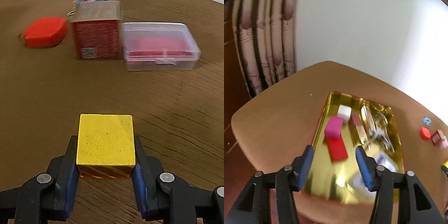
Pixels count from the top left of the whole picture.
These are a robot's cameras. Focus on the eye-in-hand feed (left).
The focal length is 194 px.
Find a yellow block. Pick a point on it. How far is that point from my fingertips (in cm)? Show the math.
Where the fingertips would meet: at (107, 145), depth ~ 12.9 cm
Yellow block: at (106, 140), depth ~ 9.8 cm
Ahead = object depth - fingertip depth = 9.8 - 12.9 = -3.1 cm
Right of the fingertips ~ -0.1 cm
Down from the fingertips ~ -1.2 cm
Straight-line distance = sqrt(ahead**2 + right**2 + down**2) = sqrt((-3.1)**2 + (-0.1)**2 + (-1.2)**2) = 3.3 cm
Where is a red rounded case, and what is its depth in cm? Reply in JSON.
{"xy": [44, 32], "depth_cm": 19.4}
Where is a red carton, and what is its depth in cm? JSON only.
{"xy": [97, 33], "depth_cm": 16.2}
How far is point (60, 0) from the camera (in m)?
0.28
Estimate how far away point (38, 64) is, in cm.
18.1
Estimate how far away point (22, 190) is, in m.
0.07
